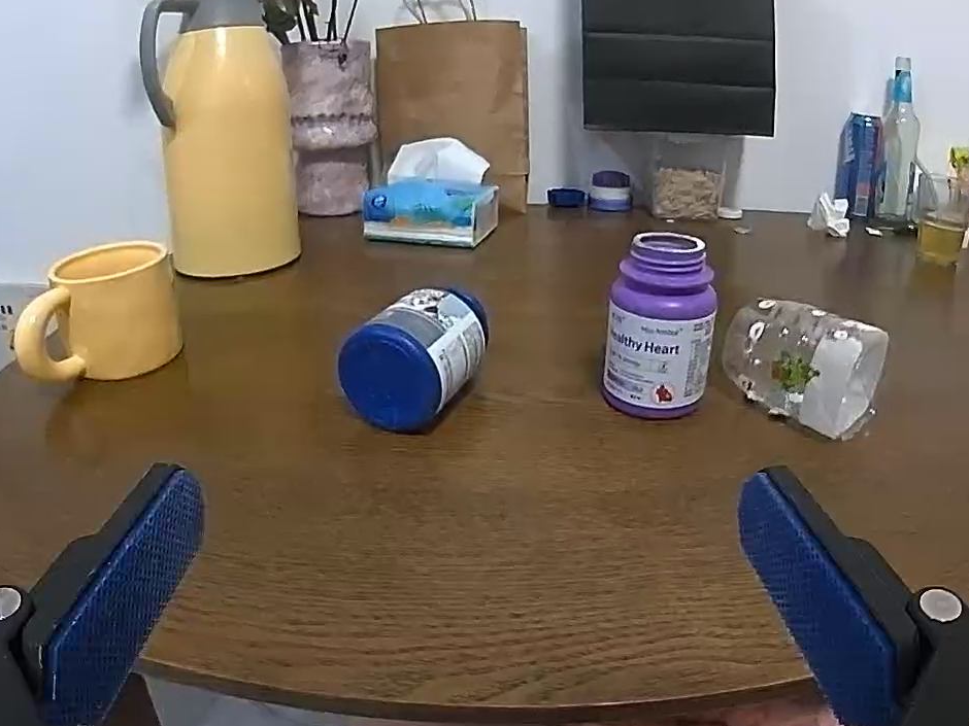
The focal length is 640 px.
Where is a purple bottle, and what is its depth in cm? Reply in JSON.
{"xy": [660, 331], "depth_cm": 34.0}
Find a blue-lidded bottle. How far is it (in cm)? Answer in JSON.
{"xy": [416, 344], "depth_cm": 32.9}
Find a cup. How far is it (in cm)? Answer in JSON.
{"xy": [802, 364], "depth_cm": 32.2}
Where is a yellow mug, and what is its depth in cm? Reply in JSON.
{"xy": [107, 324], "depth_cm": 38.6}
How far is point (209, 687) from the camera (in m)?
0.19
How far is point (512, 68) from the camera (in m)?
0.83
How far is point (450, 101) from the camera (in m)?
0.84
